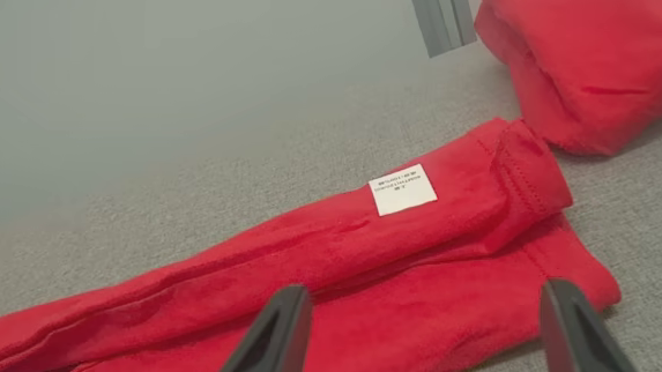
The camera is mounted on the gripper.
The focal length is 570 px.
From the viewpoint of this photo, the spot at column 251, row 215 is 34.8 cm away.
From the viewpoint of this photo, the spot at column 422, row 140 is 34.2 cm away.
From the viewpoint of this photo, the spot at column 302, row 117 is 45.5 cm away.
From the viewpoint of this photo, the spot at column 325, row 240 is 23.8 cm away.
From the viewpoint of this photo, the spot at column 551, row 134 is 26.8 cm away.
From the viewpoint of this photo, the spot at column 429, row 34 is 77.4 cm away.
